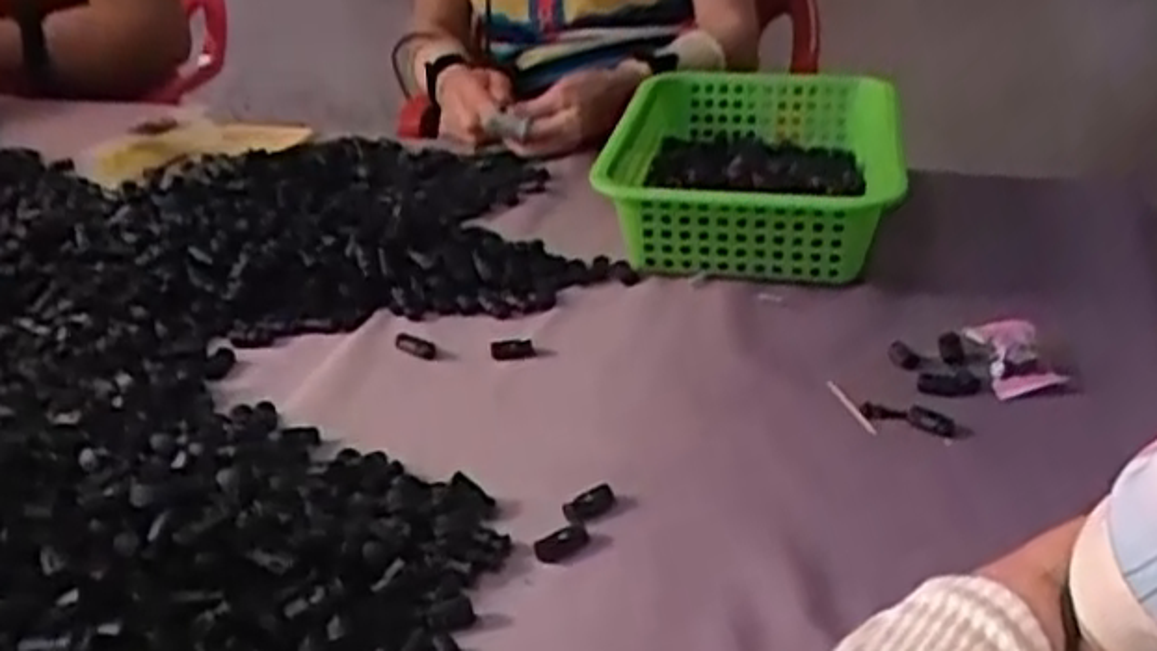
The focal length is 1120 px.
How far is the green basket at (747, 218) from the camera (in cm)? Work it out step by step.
Endpoints: (591, 167), (907, 186)
Physical size ≈ 26.2 cm
Size in the image = √((907 − 591)² + (186 − 167)²) = 317 px
Distance from the camera = focal length × physical size / size in the image = 1120 × 26.2 / 317 = 92.6 cm
